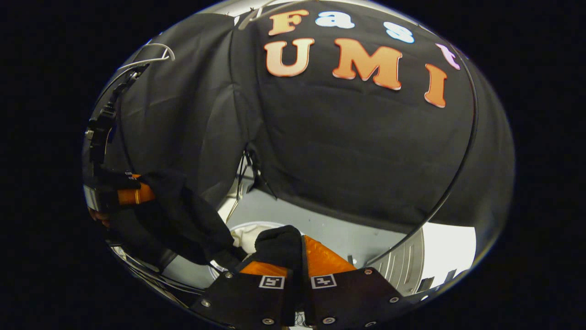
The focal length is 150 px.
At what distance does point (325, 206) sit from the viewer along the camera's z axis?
1.078 meters

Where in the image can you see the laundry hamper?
(246, 233)

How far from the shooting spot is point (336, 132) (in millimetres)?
813

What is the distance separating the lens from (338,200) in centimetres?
100.8

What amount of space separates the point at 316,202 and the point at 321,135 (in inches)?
22.41

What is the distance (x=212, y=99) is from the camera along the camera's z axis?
822 mm

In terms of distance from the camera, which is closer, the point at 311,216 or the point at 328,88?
the point at 328,88

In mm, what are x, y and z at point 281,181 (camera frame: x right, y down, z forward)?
(-99, 114, 1139)

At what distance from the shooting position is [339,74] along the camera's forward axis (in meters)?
0.637

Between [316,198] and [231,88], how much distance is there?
44.99 inches

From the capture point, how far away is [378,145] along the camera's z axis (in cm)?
73.3

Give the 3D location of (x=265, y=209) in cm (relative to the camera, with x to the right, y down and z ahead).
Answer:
(-22.2, 35.9, 108.2)

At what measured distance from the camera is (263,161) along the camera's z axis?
45.85 inches

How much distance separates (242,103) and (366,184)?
3.597 ft

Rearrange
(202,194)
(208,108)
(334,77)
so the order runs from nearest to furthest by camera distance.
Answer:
(334,77)
(208,108)
(202,194)

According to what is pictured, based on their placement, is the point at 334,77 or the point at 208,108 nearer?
the point at 334,77

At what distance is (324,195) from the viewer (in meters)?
1.036

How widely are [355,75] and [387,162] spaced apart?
0.592m

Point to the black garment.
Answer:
[279,245]
